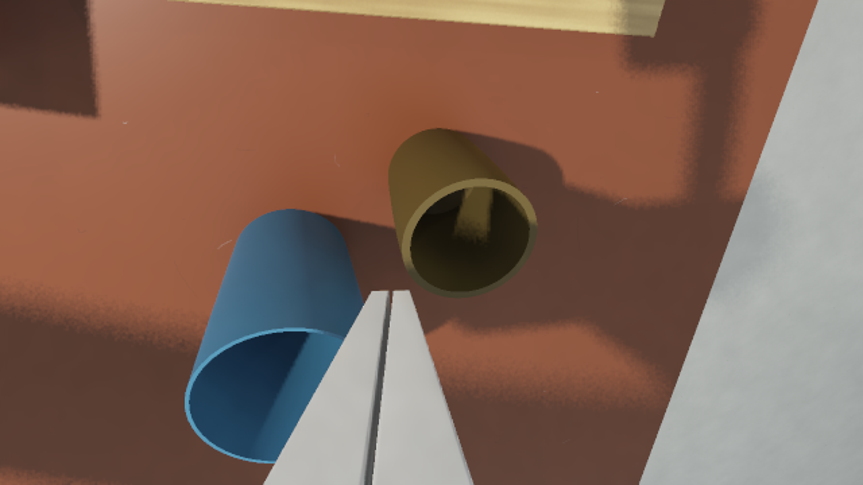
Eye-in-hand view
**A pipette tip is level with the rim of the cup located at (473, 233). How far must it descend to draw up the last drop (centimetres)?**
5.1 cm

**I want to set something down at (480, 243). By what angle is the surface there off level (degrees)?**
87 degrees

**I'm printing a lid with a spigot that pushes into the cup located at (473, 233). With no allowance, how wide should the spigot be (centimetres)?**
4.0 cm

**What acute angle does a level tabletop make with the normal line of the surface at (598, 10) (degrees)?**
90 degrees

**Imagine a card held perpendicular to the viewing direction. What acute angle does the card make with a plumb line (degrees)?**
55 degrees

